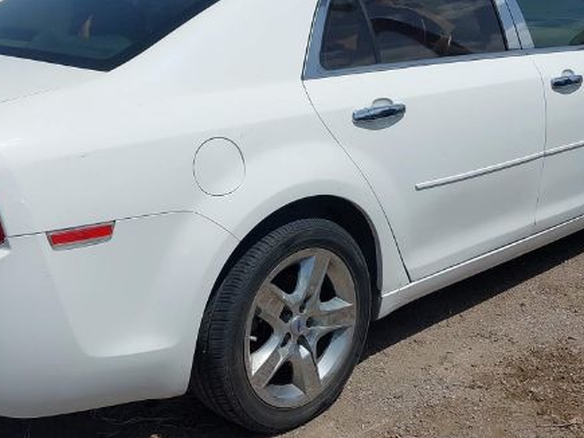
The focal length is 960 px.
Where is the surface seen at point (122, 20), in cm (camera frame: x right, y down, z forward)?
(-57, -66, 316)

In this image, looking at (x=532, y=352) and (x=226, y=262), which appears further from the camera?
(x=532, y=352)

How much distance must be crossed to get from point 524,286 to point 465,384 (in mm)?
1037

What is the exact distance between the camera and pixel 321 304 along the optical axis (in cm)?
320

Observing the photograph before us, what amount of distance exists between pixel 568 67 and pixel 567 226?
0.70 metres

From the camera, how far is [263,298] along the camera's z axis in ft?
9.85

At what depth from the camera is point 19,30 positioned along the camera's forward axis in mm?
3398

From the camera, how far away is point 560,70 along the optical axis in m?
4.01

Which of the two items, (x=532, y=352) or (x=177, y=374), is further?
(x=532, y=352)

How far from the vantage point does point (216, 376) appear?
289 cm

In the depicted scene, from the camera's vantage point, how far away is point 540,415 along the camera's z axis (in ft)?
10.9

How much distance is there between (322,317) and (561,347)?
3.80ft

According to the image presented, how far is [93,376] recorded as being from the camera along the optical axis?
2.65 metres

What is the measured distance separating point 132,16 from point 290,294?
1.06 meters

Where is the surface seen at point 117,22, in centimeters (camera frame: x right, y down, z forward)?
(-59, -66, 316)

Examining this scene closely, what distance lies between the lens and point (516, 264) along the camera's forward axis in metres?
4.71

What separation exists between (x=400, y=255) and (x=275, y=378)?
2.10 feet

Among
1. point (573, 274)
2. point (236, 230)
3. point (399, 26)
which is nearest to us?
point (236, 230)

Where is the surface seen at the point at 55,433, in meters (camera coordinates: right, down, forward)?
(-0.78, 0.71, 3.19)

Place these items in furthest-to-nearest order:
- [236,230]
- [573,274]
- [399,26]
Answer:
[573,274], [399,26], [236,230]

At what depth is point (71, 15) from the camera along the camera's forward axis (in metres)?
3.37

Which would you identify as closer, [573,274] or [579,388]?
[579,388]

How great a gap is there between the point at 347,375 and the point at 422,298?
106cm
